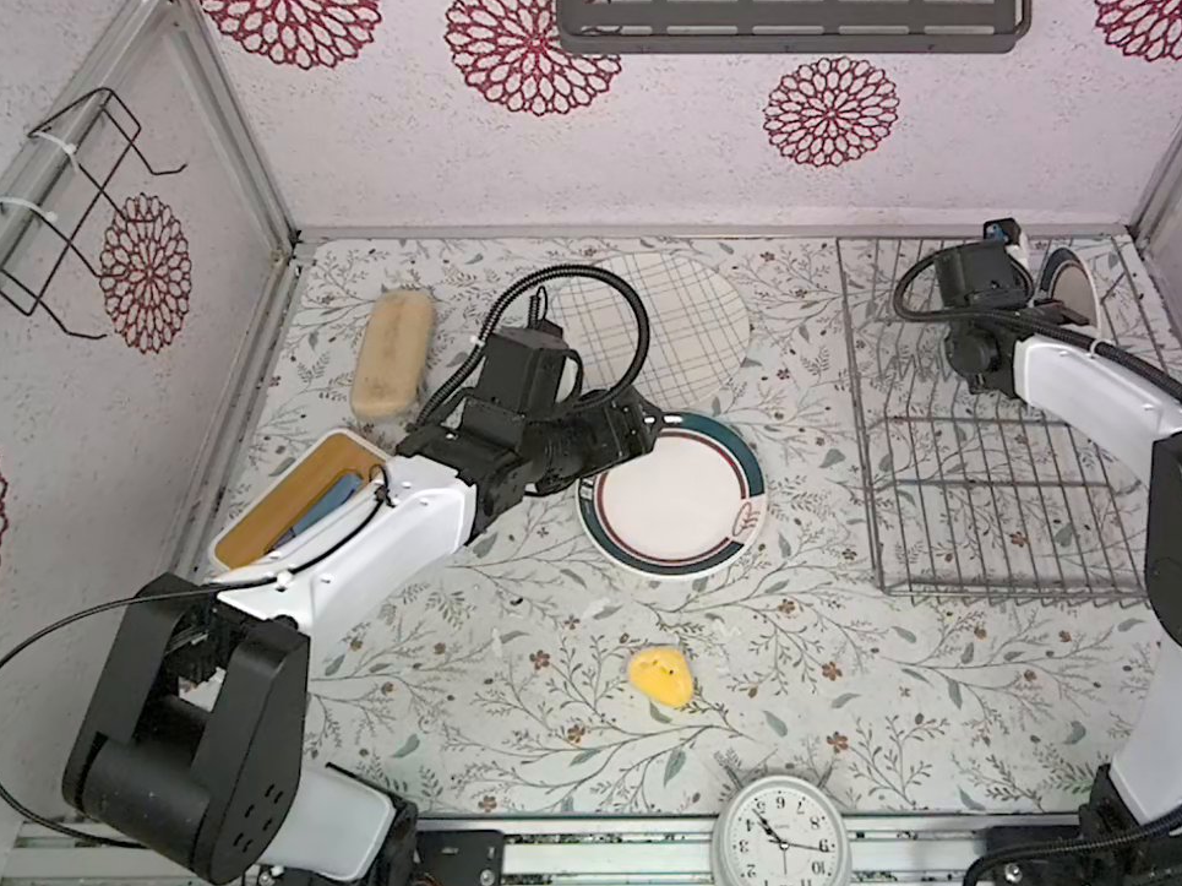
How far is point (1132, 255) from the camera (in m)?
1.24
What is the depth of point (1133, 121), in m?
1.15
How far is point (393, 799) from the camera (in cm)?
65.9
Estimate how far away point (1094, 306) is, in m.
0.94
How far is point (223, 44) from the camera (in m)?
1.04
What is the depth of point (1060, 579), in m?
0.91
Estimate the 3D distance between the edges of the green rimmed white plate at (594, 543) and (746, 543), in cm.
15.5
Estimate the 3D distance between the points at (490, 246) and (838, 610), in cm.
64.7
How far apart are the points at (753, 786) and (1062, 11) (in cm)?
87.3
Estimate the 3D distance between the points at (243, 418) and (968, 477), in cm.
83.7
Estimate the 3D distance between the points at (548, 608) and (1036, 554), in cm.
50.4
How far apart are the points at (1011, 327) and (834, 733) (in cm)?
40.8
